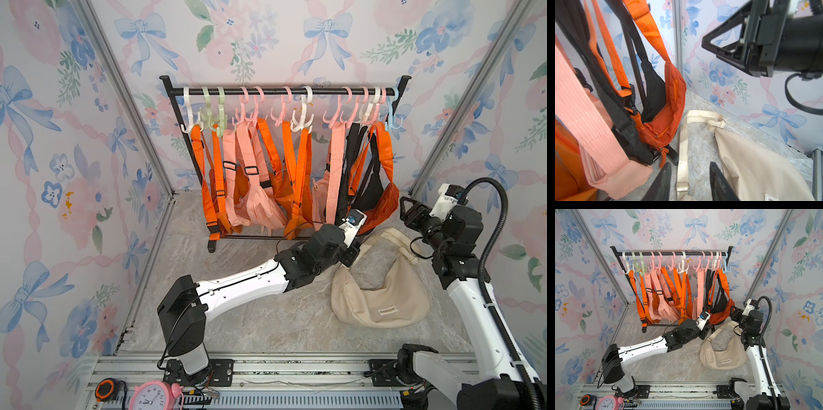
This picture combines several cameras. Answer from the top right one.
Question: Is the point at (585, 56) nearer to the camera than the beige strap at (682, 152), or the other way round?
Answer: the point at (585, 56)

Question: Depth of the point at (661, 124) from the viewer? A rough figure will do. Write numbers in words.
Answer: thirty-seven centimetres

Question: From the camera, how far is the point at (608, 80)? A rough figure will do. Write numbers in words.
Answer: nineteen centimetres

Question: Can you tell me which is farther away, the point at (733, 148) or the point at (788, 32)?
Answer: the point at (733, 148)

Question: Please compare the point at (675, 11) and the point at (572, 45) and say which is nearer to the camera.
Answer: the point at (572, 45)

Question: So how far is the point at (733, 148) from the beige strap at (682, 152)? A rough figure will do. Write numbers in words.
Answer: seventeen centimetres

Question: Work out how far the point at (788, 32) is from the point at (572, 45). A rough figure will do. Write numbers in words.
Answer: twenty-six centimetres

